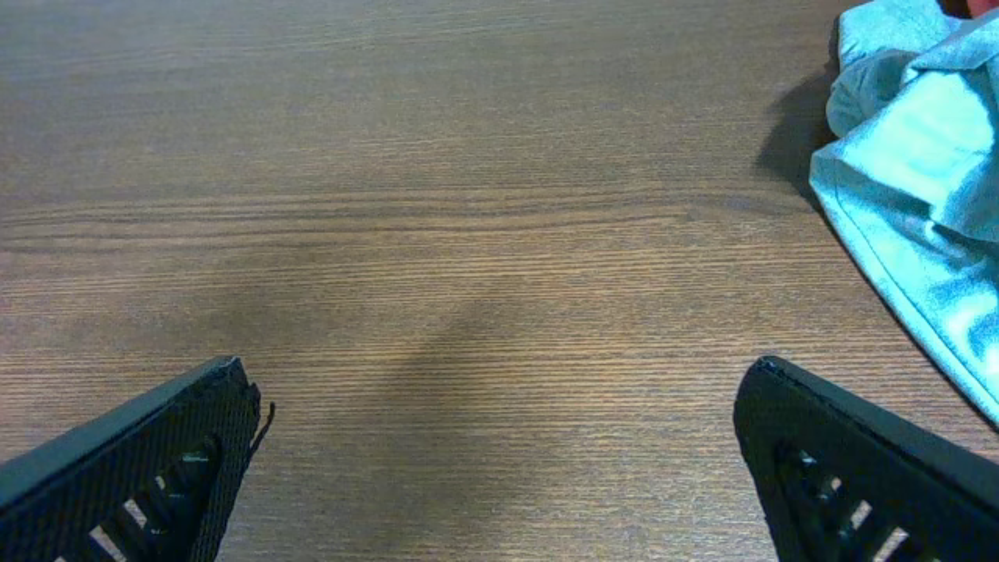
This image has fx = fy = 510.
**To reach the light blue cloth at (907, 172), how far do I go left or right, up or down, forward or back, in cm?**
Right: 18.3 cm / up: 2.2 cm / forward: 15.2 cm

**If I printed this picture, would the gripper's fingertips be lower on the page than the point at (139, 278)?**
Yes

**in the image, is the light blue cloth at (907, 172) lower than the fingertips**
No

